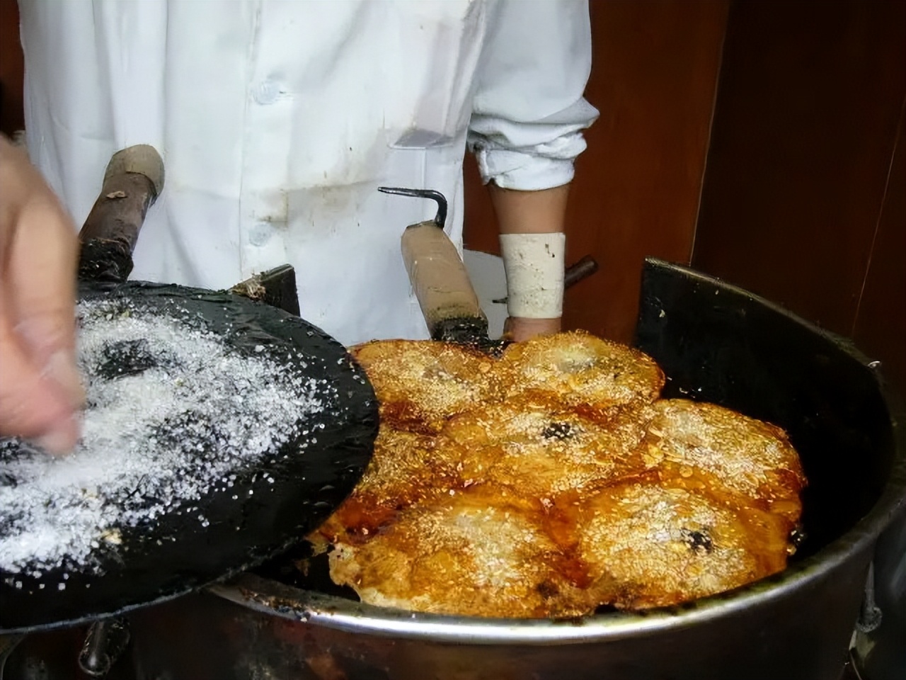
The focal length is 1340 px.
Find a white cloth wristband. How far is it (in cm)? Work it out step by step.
Location: (534, 274)
Endpoints: (532, 234), (536, 318)
Size in the image = √((536 − 532)² + (318 − 234)²) = 84 px
Physical size ≈ 8.7 cm
Depth = focal length × physical size ÷ size in the image = 1340 × 8.7 ÷ 84 = 138.8 cm
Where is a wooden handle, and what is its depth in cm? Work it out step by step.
Location: (119, 215)
Endpoints: (93, 280), (146, 144)
Size in the image = √((146 − 93)² + (280 − 144)²) = 146 px
Physical size ≈ 11.9 cm
Depth = focal length × physical size ÷ size in the image = 1340 × 11.9 ÷ 146 = 109.2 cm
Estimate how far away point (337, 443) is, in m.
0.902
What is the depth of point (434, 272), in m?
1.193
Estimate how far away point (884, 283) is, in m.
1.544
